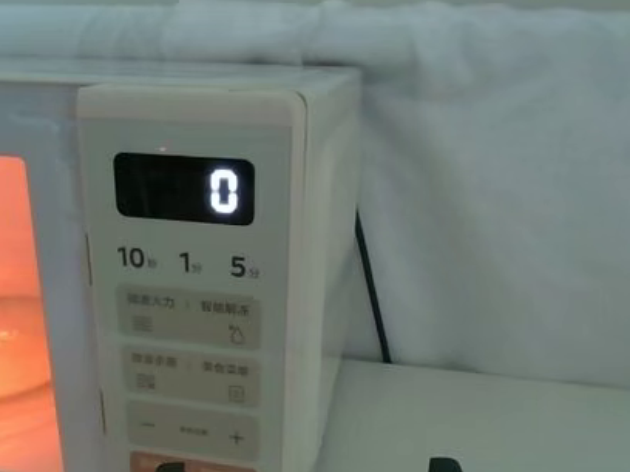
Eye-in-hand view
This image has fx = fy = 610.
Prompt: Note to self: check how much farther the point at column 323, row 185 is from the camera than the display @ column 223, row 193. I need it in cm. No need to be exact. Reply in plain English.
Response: Approximately 5 centimeters.

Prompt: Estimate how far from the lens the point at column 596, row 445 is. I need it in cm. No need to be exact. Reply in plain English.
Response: 44 centimeters, roughly.

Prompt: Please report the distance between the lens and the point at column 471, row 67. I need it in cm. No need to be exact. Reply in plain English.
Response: The point at column 471, row 67 sits about 46 centimeters away.

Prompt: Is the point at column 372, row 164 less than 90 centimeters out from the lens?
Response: yep

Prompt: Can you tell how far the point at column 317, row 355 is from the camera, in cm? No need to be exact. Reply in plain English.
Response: It's about 31 centimeters away.

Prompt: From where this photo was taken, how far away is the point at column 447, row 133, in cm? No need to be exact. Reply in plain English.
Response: Roughly 48 centimeters.

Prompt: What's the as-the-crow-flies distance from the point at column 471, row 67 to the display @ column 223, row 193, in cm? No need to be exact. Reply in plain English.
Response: I'd say 31 centimeters.

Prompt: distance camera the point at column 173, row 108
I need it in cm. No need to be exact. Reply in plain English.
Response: I'd estimate 21 centimeters.

